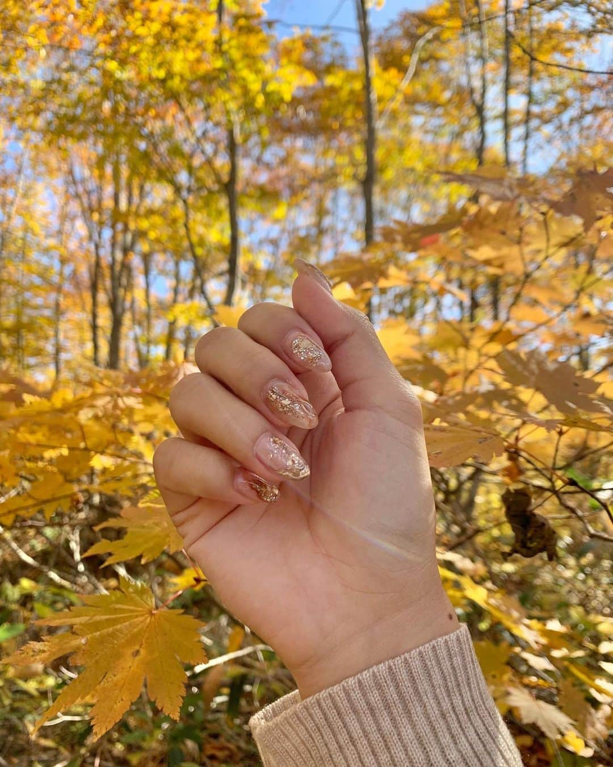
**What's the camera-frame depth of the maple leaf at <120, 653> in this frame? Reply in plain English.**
The maple leaf at <120, 653> sits 31.9cm from the camera.

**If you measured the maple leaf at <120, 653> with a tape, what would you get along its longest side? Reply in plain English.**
The estimate for the length of the maple leaf at <120, 653> is 11.0cm.

